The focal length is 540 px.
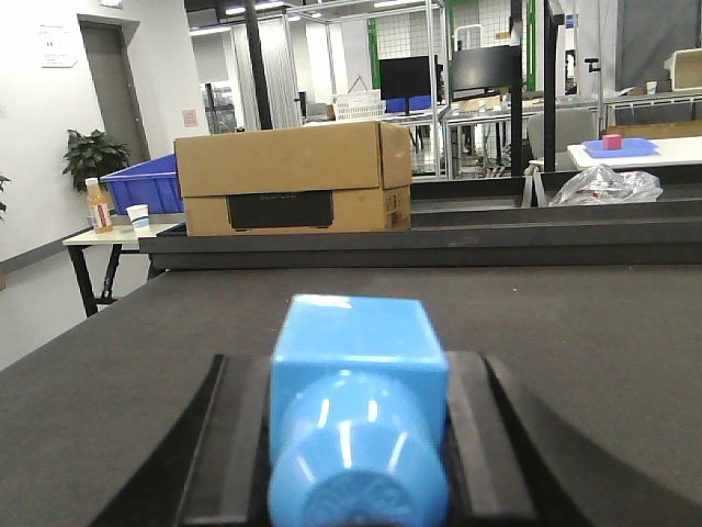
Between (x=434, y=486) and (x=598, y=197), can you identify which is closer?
(x=434, y=486)

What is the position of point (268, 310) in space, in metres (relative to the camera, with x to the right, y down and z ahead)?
(-0.146, 0.115, 0.963)

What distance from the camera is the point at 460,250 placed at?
1048 mm

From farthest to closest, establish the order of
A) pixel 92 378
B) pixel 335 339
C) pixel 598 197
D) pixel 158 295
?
1. pixel 598 197
2. pixel 158 295
3. pixel 92 378
4. pixel 335 339

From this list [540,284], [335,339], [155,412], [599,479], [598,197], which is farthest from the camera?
[598,197]

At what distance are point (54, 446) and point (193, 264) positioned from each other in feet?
2.02

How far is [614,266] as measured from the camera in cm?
96.2

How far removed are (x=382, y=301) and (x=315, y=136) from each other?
39.93 inches

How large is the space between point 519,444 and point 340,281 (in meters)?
0.97

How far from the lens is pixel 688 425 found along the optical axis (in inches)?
21.59

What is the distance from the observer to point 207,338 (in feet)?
2.90

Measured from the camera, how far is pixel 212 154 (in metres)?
1.18

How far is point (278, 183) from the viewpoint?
3.768ft

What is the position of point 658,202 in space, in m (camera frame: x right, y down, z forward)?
(0.634, -0.089, 1.127)

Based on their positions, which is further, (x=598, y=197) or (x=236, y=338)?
(x=598, y=197)

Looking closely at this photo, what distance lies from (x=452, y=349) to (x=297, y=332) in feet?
2.23

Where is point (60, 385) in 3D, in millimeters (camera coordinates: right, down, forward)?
(-421, 204, 795)

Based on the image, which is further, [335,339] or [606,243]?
[606,243]

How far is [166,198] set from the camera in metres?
1.94

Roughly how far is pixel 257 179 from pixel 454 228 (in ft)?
1.42

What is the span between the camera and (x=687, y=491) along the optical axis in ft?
1.52

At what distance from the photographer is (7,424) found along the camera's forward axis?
2.349 feet
